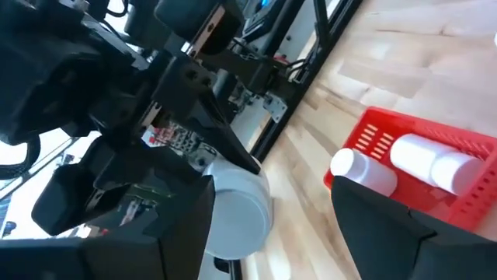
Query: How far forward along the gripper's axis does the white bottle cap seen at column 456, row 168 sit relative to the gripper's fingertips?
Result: ~3.8 inches
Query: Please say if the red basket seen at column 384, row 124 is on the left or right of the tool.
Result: right
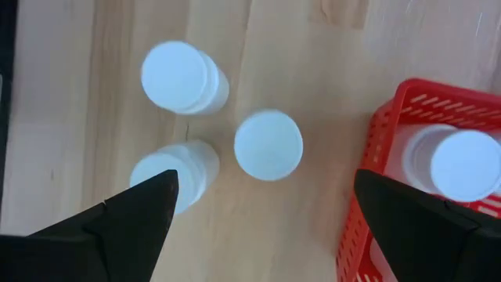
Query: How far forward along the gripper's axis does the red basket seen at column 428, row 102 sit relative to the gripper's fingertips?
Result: ~2.3 inches
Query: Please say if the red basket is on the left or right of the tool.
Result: right
